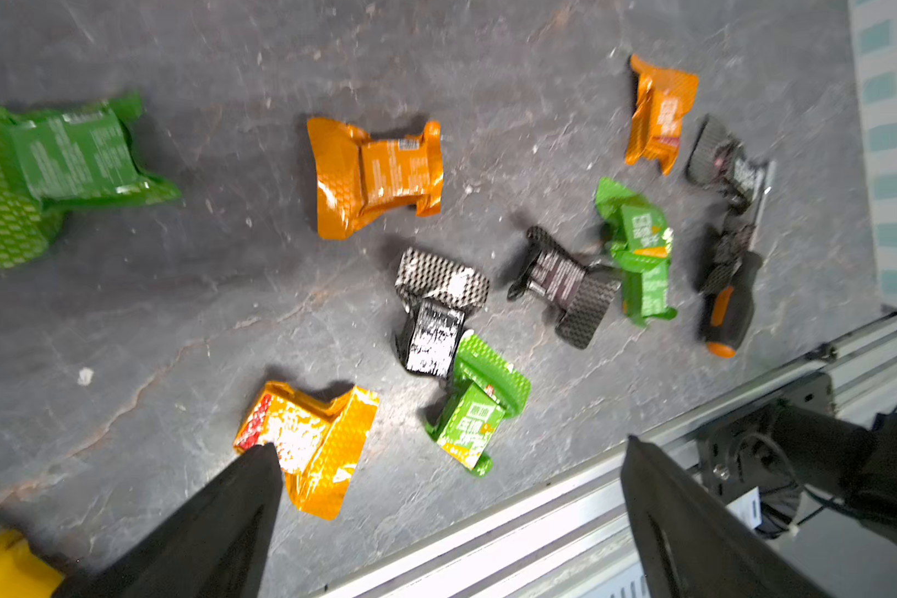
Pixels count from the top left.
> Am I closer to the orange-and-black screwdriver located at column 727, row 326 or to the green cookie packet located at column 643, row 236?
the green cookie packet
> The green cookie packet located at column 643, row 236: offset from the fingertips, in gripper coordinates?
15.1 cm right, 2.4 cm down, 19.5 cm forward
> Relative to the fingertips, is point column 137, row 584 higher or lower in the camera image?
lower
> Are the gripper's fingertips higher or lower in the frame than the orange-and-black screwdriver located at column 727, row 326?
lower
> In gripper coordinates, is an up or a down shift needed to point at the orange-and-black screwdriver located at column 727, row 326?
down
